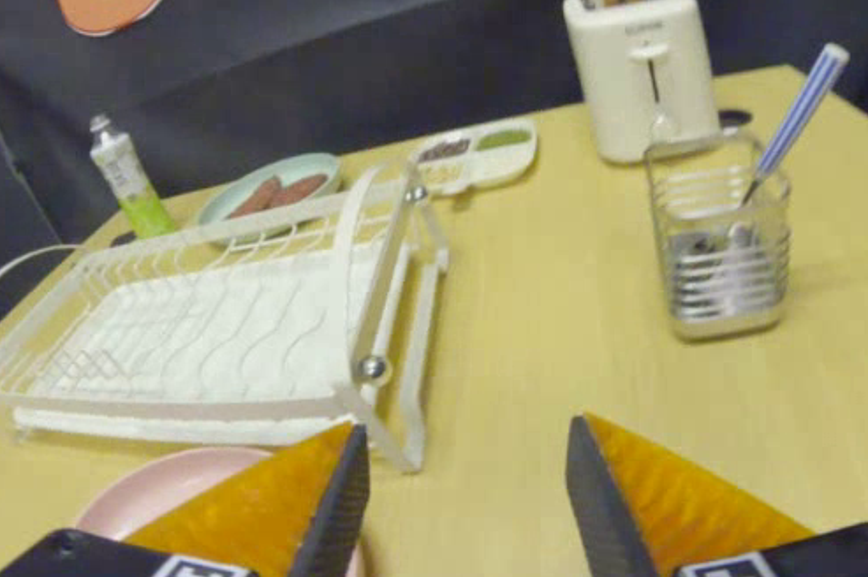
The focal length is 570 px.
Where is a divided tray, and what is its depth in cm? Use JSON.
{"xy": [478, 155], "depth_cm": 68.7}
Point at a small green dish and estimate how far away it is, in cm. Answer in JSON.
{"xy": [272, 189], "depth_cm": 76.0}
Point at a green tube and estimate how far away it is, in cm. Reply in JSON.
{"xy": [125, 176], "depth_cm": 66.8}
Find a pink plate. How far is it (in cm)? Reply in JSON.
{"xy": [157, 489], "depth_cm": 27.6}
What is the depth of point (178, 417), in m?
0.27
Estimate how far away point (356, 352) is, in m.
0.27
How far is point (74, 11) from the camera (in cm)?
79.1
